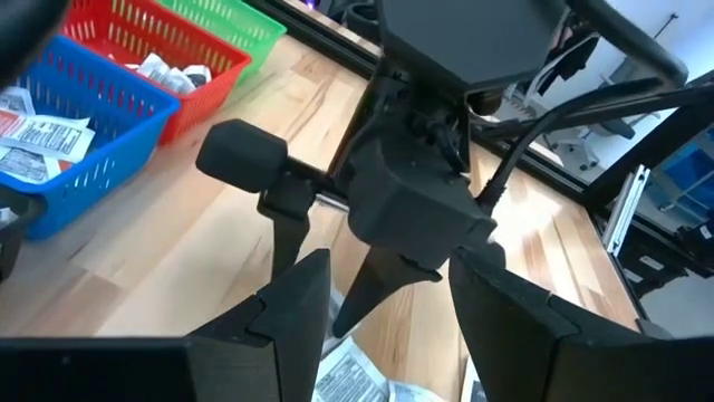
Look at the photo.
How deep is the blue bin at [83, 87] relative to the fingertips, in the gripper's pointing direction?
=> approximately 162 millimetres
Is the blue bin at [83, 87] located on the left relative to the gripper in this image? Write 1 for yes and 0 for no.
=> 1
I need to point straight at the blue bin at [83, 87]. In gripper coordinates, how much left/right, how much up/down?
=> 201 millimetres to the left, 47 millimetres up
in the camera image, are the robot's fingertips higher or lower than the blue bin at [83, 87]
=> lower
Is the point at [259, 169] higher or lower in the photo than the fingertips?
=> higher
